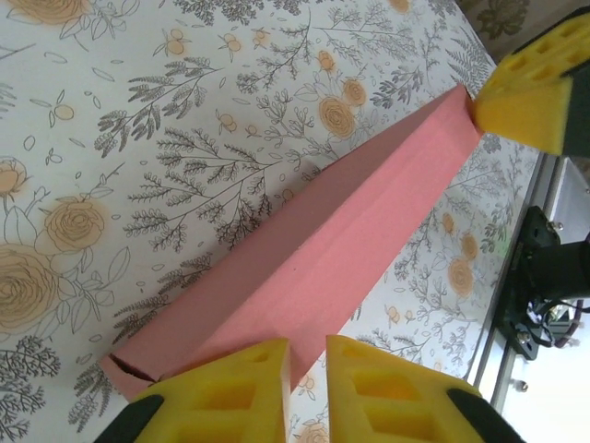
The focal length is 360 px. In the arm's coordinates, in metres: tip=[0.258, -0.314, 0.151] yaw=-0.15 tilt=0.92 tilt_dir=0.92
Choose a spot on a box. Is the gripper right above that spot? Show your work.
Box: at (351, 232)
Where the gripper would land: (292, 353)
Gap right in the image: about 0.022 m
Gap up in the image: about 0.038 m
Image right, in the arm's axes = (cos(yaw), sin(yaw)) = (cos(-0.15), sin(-0.15)) = (0.989, -0.149)
Image up, in the arm's axes = (-sin(yaw), cos(yaw)) = (0.149, 0.989)
Move = gap right * image right + gap up * image up = 0.022 * (0.989, -0.149) + 0.038 * (0.149, 0.989) = (0.027, 0.034) m
Target = tip + move = (0.258, -0.314) + (0.027, 0.034) = (0.285, -0.280) m
Distance to move = sqrt(0.027^2 + 0.034^2) = 0.043 m
Lined up (within 0.02 m)? 0.043 >= 0.02, so no
